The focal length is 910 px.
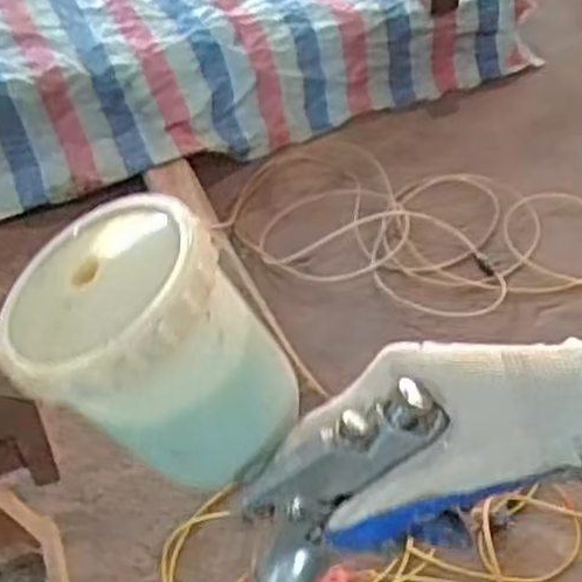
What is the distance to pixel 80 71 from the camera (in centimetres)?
229.9

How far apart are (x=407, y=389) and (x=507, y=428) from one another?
4.2cm

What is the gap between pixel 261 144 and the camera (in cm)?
237.2

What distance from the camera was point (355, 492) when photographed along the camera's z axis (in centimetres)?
36.4

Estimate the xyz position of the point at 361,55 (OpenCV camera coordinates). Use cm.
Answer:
(19.3, -62.3, 244.7)

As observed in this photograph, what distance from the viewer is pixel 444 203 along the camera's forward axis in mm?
2133

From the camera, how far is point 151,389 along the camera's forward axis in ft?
1.096

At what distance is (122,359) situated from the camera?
0.316 meters

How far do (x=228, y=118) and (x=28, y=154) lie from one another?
0.477 metres

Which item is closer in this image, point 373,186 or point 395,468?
point 395,468

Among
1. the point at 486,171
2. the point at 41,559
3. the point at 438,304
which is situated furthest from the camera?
the point at 486,171

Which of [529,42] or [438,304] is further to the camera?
[529,42]

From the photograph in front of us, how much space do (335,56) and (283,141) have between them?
0.868 feet

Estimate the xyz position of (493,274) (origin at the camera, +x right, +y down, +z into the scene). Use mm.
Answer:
(451, -38, 1982)

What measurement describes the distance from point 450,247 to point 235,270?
1.600 ft

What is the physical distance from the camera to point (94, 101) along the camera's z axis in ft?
7.485

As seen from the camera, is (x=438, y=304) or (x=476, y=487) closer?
(x=476, y=487)

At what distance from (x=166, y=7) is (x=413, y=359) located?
7.858 ft

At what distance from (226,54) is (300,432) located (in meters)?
2.086

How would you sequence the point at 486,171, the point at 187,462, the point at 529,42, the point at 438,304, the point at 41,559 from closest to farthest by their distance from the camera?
the point at 187,462, the point at 41,559, the point at 438,304, the point at 486,171, the point at 529,42

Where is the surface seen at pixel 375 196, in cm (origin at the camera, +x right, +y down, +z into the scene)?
(20.8, -22.6, 220.1)

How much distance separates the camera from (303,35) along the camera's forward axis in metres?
2.458

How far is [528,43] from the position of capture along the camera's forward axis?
259.7cm
